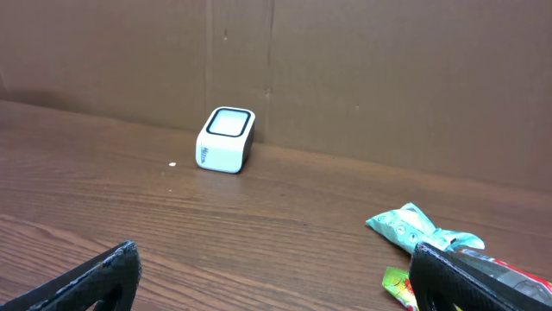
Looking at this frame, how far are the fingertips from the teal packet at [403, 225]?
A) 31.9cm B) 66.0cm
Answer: A)
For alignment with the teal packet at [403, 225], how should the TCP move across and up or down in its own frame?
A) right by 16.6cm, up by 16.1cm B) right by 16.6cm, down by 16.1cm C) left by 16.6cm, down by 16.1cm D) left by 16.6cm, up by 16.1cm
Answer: B)
